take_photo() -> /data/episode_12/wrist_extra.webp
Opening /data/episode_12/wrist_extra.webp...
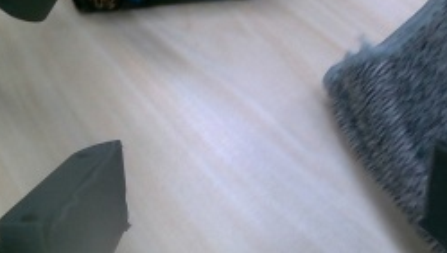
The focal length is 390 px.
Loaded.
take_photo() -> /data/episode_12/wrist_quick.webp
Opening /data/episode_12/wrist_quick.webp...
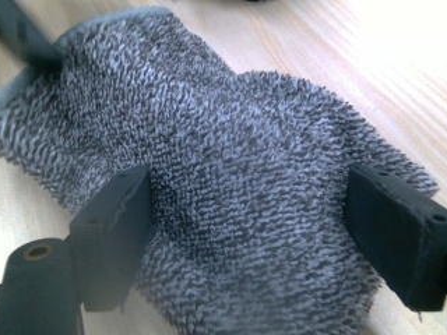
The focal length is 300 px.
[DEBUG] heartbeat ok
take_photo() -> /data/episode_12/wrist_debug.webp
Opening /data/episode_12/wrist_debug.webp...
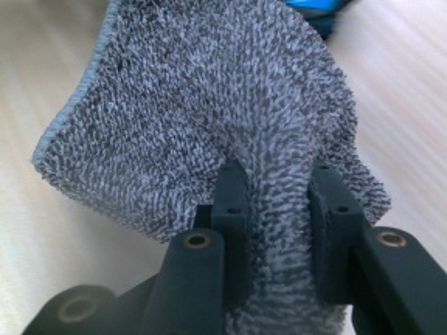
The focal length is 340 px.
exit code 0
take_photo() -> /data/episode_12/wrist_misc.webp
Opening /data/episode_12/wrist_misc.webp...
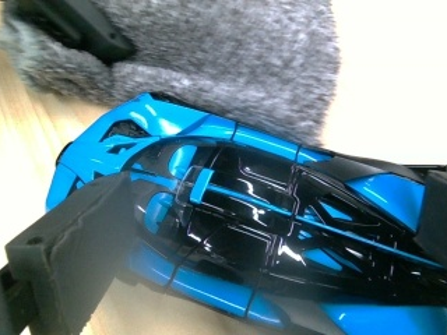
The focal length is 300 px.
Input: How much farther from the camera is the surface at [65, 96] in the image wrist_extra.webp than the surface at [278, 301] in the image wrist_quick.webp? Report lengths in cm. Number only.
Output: 15.6
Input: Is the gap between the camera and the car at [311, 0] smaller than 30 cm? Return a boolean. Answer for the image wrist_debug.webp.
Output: True
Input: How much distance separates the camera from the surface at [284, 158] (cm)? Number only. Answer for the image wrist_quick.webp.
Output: 9.0
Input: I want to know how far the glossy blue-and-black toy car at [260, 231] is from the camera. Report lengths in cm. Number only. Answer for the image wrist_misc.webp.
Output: 9.0
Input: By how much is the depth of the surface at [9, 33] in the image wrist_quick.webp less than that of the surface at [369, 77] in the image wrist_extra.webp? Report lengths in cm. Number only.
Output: 8.1
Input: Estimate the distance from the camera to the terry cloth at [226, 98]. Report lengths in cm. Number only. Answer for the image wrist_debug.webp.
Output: 10.1
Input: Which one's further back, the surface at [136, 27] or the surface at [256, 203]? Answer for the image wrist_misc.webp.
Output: surface at [136, 27]
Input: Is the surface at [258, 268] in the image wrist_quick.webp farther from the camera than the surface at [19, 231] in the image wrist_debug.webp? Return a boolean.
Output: False
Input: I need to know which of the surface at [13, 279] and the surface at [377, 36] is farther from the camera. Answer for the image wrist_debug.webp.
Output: surface at [377, 36]
